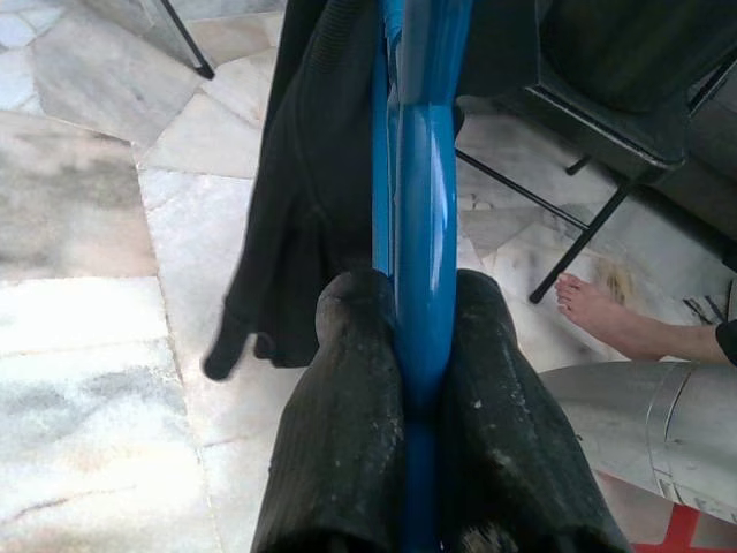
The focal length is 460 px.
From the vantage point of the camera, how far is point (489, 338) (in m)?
0.069

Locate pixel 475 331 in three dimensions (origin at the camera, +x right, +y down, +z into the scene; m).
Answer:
(0.016, 0.008, 0.070)

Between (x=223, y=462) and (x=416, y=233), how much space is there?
0.734m

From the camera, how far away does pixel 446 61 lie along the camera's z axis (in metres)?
0.065

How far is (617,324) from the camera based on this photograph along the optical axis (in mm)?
821

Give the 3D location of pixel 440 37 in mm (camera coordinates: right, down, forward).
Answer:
(10, -33, 63)

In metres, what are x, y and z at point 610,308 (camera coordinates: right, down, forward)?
(0.438, 0.048, 0.836)

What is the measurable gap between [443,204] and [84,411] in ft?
2.493

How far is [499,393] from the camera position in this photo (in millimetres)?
61

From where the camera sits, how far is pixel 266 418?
2.434 ft

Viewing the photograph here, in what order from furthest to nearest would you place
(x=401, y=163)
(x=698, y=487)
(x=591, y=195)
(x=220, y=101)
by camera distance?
(x=591, y=195) → (x=220, y=101) → (x=698, y=487) → (x=401, y=163)

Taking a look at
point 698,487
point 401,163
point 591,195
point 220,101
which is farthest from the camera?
point 591,195

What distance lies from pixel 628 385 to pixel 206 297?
0.647m

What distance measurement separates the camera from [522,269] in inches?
40.86

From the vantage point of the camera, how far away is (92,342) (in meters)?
0.704

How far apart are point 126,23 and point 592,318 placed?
3.714 feet

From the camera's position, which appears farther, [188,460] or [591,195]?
[591,195]

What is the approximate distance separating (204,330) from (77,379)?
0.627ft

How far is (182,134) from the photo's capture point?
0.906m

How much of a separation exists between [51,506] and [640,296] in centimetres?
120.6

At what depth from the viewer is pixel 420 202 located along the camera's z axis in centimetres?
6.8

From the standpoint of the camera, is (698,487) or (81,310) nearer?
(698,487)

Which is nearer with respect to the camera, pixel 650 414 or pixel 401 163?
pixel 401 163
